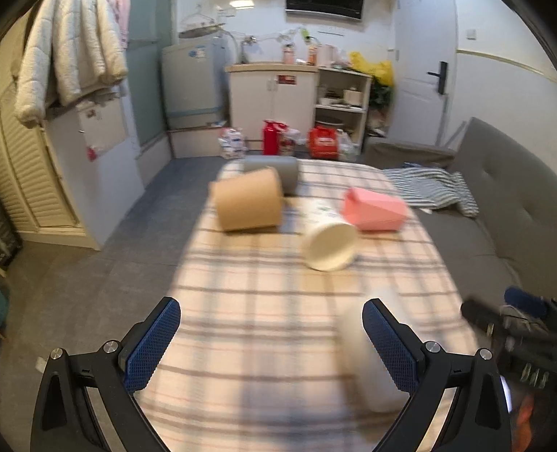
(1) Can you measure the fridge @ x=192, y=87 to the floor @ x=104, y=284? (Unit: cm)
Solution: 159.8cm
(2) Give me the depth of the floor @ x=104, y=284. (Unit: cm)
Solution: 79.3cm
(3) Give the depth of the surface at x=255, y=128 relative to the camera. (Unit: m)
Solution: 1.850m
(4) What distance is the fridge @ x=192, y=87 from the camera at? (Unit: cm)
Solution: 148.7cm
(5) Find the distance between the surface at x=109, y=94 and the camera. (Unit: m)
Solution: 0.801m
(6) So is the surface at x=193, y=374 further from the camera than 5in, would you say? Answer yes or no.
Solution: Yes
